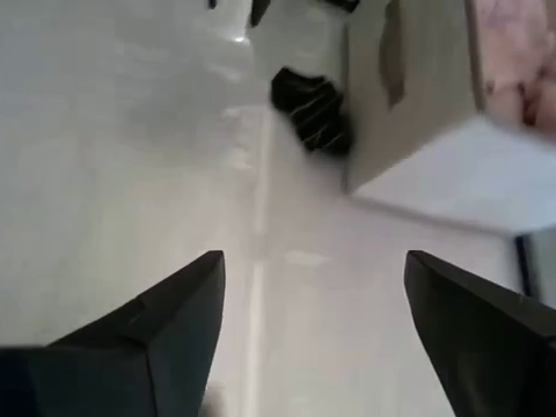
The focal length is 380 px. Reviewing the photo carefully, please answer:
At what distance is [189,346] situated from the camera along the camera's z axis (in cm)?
7.6

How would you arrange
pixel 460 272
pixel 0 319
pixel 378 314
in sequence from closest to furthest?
pixel 460 272
pixel 0 319
pixel 378 314

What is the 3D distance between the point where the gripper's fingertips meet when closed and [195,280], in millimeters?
40

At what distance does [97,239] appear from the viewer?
36.6cm

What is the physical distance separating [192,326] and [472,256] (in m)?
0.561

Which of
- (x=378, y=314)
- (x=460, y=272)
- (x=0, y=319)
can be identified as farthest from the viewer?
(x=378, y=314)

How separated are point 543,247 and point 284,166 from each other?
47.5cm

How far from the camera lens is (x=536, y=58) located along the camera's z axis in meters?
0.418

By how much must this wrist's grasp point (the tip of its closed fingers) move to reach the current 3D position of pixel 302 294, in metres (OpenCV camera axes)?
(0.017, 0.082, 0.320)

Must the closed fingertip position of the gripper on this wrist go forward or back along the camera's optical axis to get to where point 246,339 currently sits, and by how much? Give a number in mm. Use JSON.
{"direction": "forward", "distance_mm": 280}

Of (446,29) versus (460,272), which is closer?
(460,272)

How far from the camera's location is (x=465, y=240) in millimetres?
551

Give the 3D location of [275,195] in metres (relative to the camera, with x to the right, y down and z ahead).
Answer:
(-0.003, -0.016, 0.459)

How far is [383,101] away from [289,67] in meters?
0.157

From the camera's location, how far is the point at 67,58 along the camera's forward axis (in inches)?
16.31

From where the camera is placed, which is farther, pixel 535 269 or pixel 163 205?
pixel 535 269

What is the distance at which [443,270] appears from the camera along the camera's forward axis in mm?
90

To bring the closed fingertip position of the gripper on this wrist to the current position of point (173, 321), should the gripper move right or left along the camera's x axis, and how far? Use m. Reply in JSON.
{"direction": "left", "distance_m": 0.031}

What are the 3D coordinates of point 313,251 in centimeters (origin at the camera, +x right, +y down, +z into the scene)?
(4.3, 5.3, 45.3)

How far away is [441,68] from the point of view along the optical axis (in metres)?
0.353

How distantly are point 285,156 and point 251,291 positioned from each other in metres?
0.179

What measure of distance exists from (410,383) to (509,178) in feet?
0.865

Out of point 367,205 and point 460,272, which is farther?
point 367,205

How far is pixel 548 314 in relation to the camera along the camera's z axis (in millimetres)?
69

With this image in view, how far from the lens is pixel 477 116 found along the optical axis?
1.008 feet

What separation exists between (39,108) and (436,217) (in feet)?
1.676

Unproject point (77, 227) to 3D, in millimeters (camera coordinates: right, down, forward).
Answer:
(-196, 19, 362)
